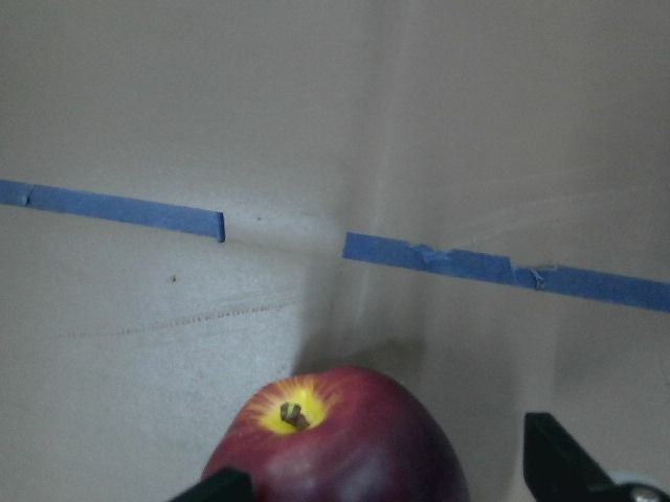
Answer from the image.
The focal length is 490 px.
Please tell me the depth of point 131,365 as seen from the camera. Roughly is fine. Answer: 8 in.
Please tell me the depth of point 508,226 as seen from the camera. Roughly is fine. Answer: 7 in.
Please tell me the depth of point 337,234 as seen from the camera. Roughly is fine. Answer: 7 in.
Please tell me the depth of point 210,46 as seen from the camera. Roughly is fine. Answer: 7 in.
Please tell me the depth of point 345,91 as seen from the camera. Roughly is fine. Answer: 7 in.
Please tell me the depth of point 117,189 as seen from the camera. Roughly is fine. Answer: 7 in.
